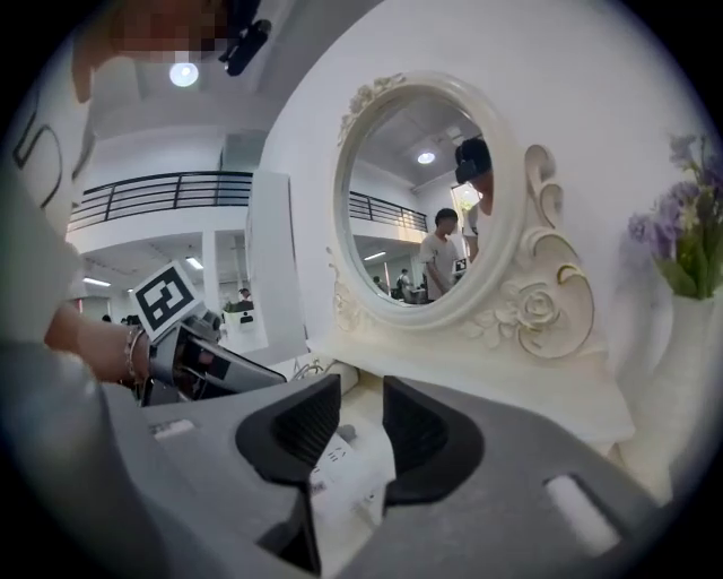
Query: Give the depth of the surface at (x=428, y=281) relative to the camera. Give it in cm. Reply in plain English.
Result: The z-distance from the camera to the surface at (x=428, y=281) is 36.1 centimeters.
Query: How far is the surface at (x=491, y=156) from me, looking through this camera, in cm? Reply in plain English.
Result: The surface at (x=491, y=156) lies at roughly 19.2 centimeters from the camera.
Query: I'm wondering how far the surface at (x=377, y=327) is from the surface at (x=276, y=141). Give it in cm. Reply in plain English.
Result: The distance separating the surface at (x=276, y=141) and the surface at (x=377, y=327) is roughly 232.8 centimeters.
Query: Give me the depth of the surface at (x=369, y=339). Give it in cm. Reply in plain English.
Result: The camera is separated from the surface at (x=369, y=339) by 50.5 centimeters.
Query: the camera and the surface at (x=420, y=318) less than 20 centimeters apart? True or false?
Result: False
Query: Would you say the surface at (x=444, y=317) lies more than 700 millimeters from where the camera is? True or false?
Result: False
